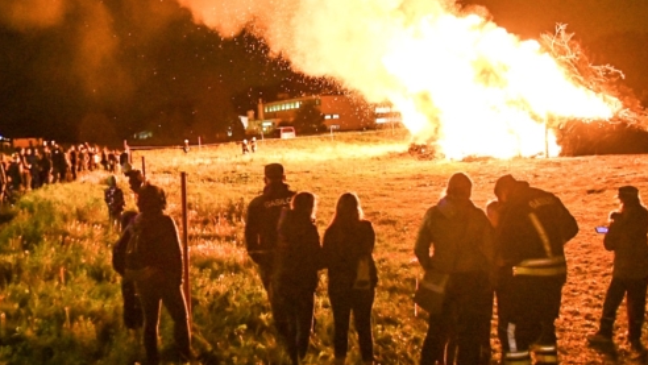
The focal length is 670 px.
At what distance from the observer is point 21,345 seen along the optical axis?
6916 millimetres

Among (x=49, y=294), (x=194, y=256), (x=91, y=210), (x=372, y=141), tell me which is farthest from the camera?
(x=372, y=141)

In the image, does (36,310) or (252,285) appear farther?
(252,285)

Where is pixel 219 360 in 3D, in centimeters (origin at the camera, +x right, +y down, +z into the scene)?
(-104, 175, 671)

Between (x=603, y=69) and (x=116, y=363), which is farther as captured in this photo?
(x=603, y=69)

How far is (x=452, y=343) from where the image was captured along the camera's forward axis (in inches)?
249

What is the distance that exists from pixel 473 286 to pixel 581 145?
26.1 meters

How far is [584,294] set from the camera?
9.25 meters

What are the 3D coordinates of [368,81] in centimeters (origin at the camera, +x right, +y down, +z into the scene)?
(221, -509, 3325)

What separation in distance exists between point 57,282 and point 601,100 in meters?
28.5

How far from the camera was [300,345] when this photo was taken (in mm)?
6379

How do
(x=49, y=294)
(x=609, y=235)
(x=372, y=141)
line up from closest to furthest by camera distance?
(x=609, y=235), (x=49, y=294), (x=372, y=141)

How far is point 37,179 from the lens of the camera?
2248 cm

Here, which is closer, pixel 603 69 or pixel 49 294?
pixel 49 294

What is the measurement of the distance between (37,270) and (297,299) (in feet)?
16.3

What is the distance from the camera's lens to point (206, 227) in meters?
15.2

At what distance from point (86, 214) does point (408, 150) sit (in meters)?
24.7

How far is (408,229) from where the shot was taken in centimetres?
1499

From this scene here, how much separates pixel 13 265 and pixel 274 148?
38.3 m

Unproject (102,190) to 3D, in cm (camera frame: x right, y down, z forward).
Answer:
(-666, 23, 2008)

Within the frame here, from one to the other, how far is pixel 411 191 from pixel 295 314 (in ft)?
51.7

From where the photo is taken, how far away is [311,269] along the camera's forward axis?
6154mm

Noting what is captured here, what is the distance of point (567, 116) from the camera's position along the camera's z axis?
101ft
